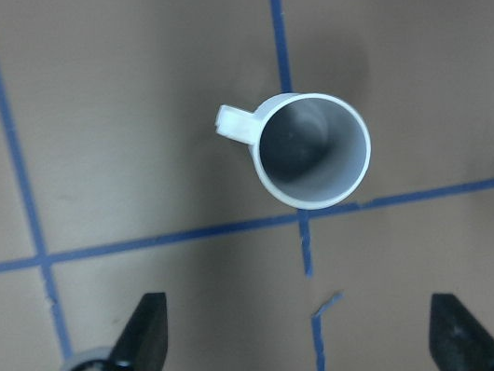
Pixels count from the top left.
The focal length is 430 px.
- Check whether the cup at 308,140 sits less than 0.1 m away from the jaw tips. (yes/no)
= No.
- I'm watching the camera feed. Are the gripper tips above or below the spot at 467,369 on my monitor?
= Above.
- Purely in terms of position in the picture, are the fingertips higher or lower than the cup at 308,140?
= Lower.
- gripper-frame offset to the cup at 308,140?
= 0.028 m right, 0.038 m up and 0.243 m forward.
